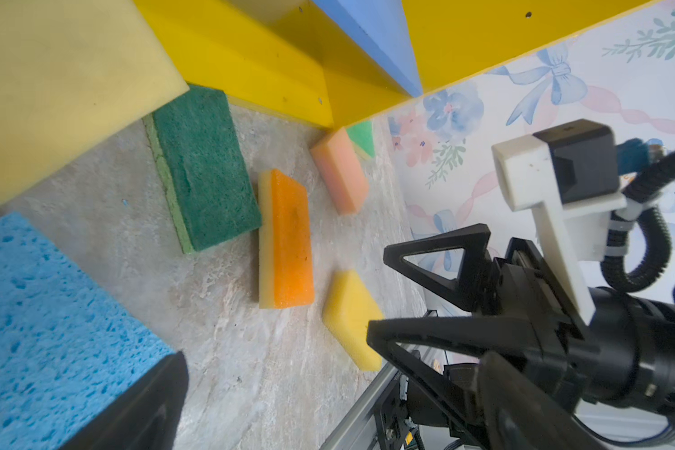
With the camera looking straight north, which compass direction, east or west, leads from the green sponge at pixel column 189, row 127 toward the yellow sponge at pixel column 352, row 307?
East.
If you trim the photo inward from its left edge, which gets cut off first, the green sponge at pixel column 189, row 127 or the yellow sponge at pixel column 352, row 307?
The green sponge.
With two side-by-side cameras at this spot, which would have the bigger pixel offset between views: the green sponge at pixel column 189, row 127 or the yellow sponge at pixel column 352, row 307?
The green sponge.
